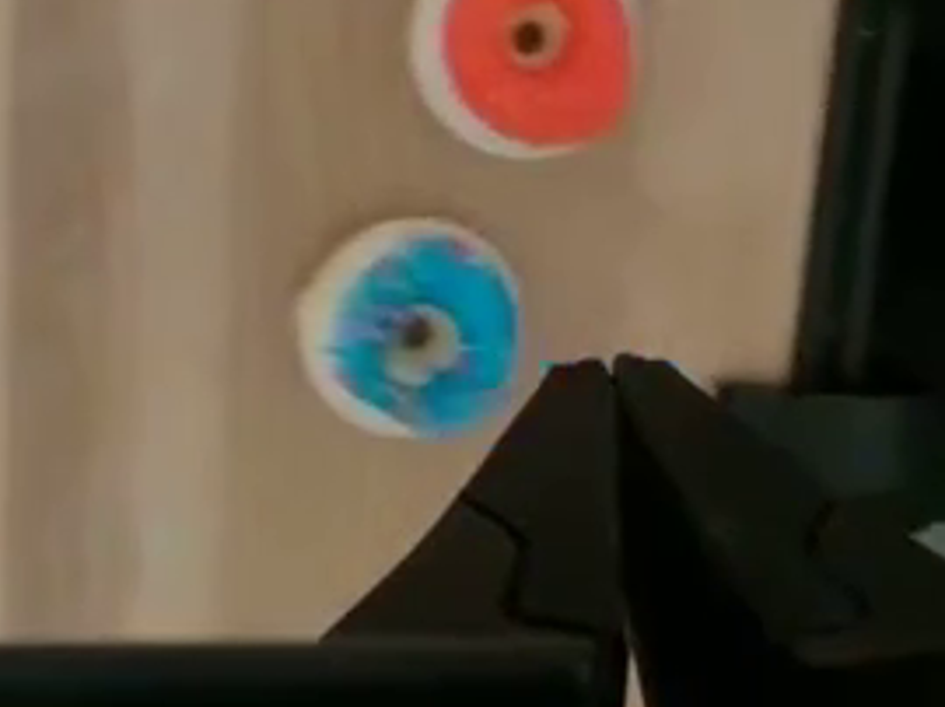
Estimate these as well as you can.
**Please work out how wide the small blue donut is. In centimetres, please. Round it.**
4 centimetres

